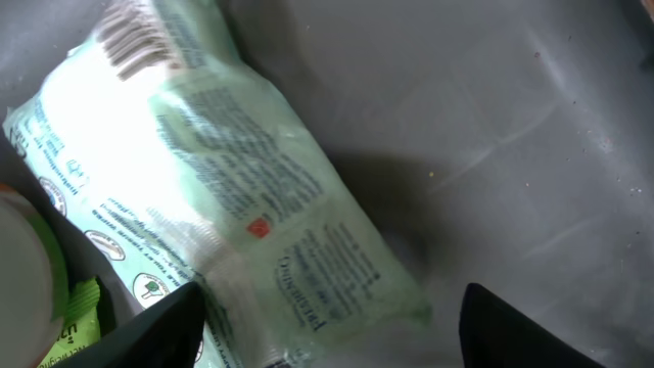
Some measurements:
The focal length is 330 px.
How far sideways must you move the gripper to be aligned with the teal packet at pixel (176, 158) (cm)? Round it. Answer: left by 4
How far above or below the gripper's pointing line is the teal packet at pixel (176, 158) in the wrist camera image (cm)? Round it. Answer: up by 4
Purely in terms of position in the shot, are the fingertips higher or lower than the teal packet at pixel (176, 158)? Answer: lower
